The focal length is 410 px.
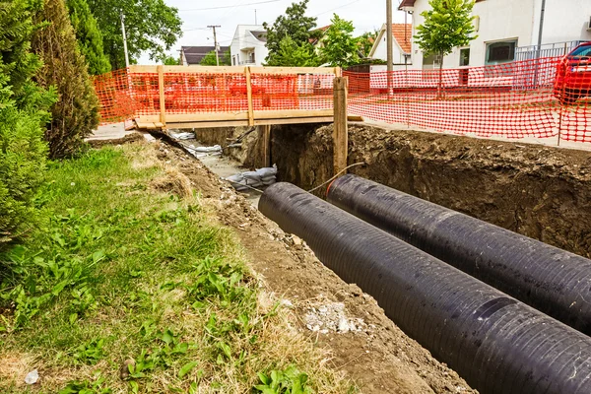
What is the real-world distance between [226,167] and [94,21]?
684cm

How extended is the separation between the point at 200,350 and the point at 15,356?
888 mm

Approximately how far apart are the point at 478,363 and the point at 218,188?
14.4ft

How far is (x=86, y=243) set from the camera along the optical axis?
123 inches

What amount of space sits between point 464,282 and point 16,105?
3.71 metres

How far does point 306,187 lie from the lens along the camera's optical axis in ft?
35.6

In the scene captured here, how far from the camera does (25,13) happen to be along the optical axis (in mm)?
2777

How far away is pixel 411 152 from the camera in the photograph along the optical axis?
7406mm

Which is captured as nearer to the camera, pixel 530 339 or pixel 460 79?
pixel 530 339

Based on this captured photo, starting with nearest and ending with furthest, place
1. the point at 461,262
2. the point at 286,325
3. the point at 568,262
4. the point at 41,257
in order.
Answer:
the point at 286,325 → the point at 41,257 → the point at 568,262 → the point at 461,262

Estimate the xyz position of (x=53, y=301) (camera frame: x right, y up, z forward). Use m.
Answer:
(-1.42, -0.62, 2.40)

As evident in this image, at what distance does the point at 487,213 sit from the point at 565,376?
381 cm

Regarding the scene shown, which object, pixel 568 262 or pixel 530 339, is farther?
pixel 568 262

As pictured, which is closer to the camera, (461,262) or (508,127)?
(461,262)

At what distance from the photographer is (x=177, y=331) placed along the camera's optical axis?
219 centimetres

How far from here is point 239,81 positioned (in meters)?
10.5

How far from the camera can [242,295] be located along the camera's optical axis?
2.51 metres

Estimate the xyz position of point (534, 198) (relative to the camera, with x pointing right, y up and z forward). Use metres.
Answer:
(3.18, -0.02, 5.43)

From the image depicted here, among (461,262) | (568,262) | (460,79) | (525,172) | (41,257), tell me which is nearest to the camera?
(41,257)

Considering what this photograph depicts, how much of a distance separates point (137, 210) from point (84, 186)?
1.19 meters

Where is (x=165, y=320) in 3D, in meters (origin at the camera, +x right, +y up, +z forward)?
(-0.72, -0.69, 2.28)

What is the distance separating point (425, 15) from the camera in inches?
717

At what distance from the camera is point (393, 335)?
281 centimetres
